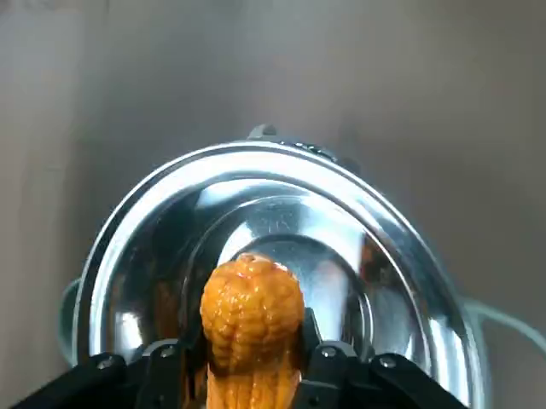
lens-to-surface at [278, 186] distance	19.6cm
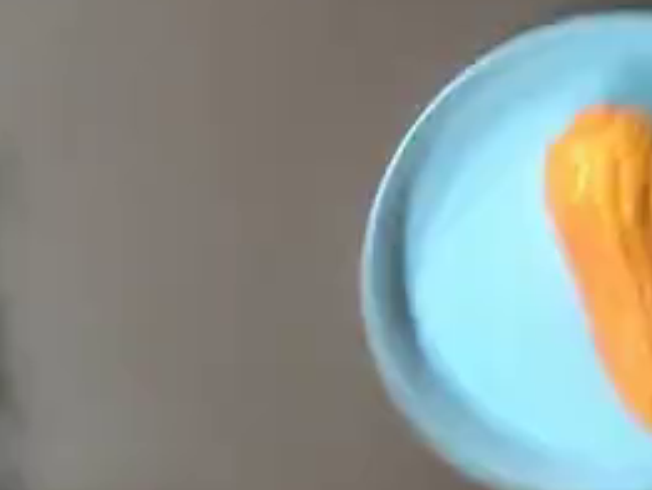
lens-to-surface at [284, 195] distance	38.6cm
